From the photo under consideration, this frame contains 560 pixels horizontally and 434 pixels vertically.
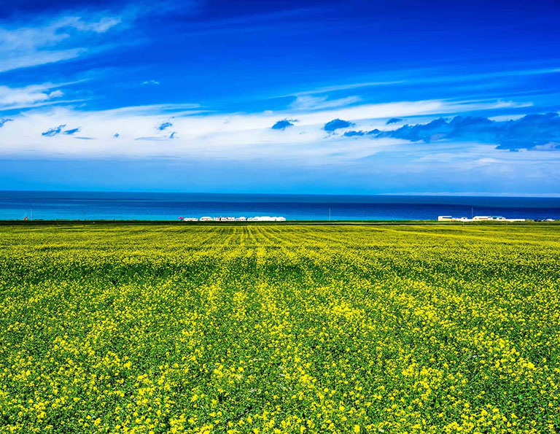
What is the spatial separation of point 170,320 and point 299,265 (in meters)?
18.3

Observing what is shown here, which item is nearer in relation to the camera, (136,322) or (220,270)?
(136,322)

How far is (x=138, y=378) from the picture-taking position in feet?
42.4

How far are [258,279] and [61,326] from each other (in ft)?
46.8

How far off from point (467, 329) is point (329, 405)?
32.5ft

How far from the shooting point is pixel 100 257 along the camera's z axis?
135 feet

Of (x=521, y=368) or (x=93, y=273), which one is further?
(x=93, y=273)

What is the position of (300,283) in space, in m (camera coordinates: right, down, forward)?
(1.33, 4.41, 29.23)

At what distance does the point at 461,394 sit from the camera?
39.9 feet

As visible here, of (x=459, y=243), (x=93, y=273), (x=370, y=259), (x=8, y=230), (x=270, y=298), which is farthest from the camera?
(x=8, y=230)

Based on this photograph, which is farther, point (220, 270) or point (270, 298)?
point (220, 270)

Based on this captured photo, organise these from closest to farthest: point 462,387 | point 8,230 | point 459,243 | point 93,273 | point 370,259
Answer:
point 462,387, point 93,273, point 370,259, point 459,243, point 8,230

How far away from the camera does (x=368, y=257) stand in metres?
42.0

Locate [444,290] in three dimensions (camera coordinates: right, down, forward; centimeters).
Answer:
(996, 446, 2661)

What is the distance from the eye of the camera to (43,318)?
2016 cm

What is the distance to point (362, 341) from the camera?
16.7 meters

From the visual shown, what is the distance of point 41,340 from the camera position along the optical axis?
1686cm

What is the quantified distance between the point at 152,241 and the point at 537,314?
1949 inches

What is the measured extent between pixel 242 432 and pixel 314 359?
16.0ft

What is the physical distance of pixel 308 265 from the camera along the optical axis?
37156 millimetres

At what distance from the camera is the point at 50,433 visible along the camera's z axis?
10.2m

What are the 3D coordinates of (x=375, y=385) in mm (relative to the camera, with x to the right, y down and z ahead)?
(2771, 4905, 12797)

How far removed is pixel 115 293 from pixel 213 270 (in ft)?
32.1
